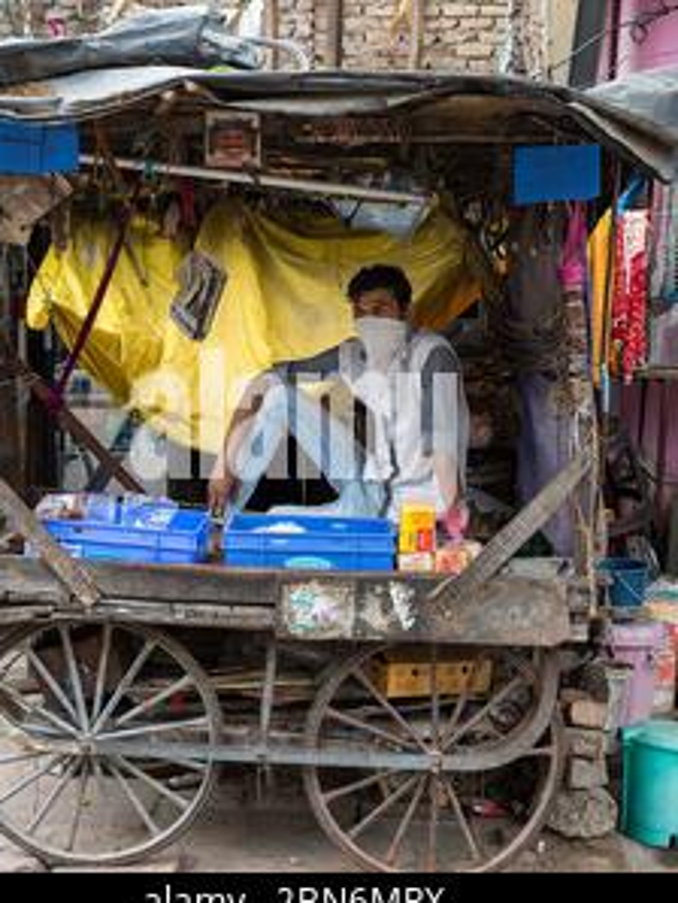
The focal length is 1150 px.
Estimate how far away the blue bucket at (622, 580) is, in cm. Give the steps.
Edges: (624, 557), (624, 609)
True size ≈ 28.2 cm
Apparent size = 609 - 557 = 52 px
Depth = focal length × true size / apparent size = 1150 × 28.2 / 52 = 623.7 cm
